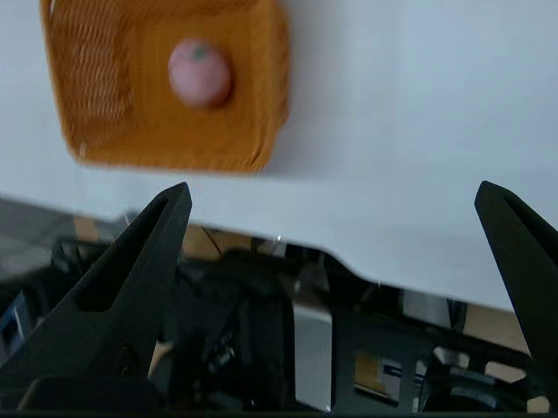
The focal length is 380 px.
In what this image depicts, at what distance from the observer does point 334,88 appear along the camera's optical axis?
38.9cm

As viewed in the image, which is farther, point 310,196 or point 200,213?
point 200,213

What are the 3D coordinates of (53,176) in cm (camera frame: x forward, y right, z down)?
(67.6, -39.5, -5.8)

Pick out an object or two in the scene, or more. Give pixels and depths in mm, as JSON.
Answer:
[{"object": "peach", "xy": [199, 72], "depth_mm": 411}, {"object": "basket", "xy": [117, 87], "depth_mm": 503}]

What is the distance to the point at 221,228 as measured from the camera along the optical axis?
0.503m

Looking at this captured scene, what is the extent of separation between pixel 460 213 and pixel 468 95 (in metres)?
0.108

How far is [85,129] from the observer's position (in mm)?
472

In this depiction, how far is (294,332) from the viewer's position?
19.20 inches

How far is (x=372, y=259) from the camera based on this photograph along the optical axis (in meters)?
0.402

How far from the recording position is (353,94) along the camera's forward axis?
1.248 ft

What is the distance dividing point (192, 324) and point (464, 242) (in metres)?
0.396

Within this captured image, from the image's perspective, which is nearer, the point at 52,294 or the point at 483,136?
the point at 483,136

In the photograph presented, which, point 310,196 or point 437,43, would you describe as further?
point 310,196

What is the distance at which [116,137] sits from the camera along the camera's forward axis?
19.61 inches

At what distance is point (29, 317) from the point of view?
0.606m

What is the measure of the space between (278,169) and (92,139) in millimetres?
237

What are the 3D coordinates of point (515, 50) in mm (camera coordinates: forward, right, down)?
(303, 198, -133)

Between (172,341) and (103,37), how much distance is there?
0.435 meters
